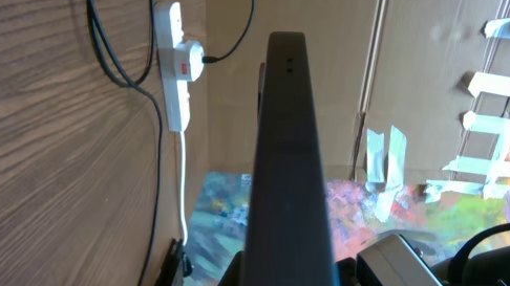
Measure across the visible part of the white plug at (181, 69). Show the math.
Actual span ≈ 19.7 cm
Endpoints: (174, 2), (188, 120)
Apparent span = √((188 - 174)² + (120 - 2)²) = 119 px
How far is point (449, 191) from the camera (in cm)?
112.0
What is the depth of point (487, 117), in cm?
100.1
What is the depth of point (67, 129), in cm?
28.1
